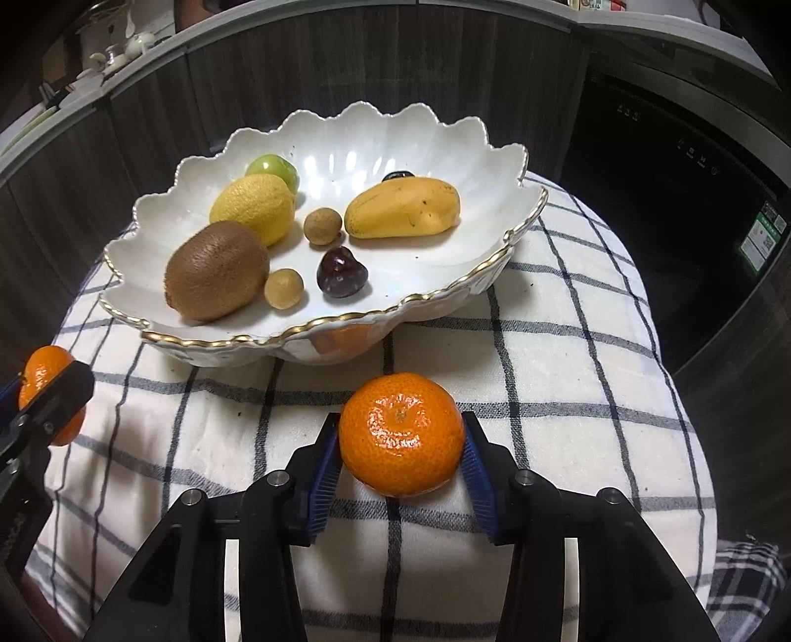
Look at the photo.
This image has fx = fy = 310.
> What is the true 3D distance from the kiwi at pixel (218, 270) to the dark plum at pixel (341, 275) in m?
It's about 0.066 meters.
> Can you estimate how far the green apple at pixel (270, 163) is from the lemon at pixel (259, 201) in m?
It's about 0.062 meters.
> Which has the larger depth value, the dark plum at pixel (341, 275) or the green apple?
Looks like the green apple.
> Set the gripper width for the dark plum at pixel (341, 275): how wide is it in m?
Around 0.027 meters, I'd say.
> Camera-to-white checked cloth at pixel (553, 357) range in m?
That's 0.155 meters.
